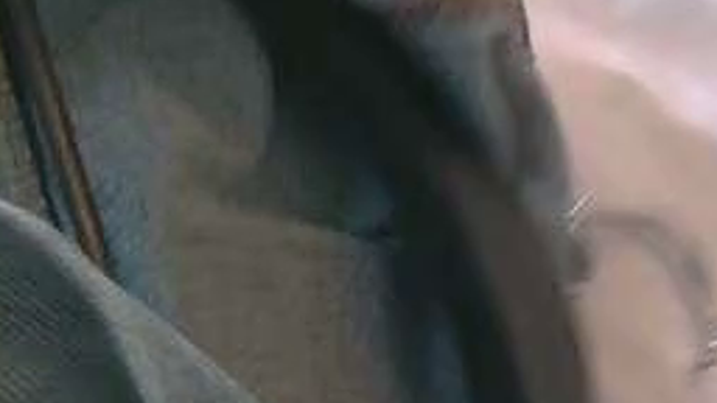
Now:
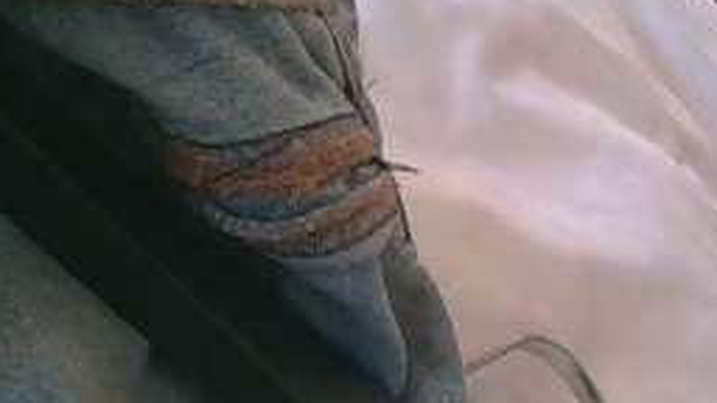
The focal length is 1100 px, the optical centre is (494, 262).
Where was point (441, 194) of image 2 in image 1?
[592, 61]
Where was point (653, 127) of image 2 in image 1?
out of view
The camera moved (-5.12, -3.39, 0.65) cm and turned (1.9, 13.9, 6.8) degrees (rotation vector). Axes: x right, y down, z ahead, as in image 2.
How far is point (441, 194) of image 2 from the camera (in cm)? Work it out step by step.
Same point in image 1: (592, 61)
Lens distortion: small
Without the rotation = (592, 61) rotated by (-1.9, -13.9, -6.8) degrees = (302, 102)
Shift in x = 302 - 441 = -139 px
Pixels from centre = 302 - 494 = -192 px
Depth = (focal length * move right - pixels from centre * move ahead) / shift = (1100 * (-5.12) - (-192) * 0.65) / (-139) = (-5632 - (-124.8)) / (-139) = -5507.2 / (-139) = 39.6 cm
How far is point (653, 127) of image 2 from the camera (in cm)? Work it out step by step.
Same point in image 1: out of view, so can't triangulate
Depth by eye: about 57.5 cm
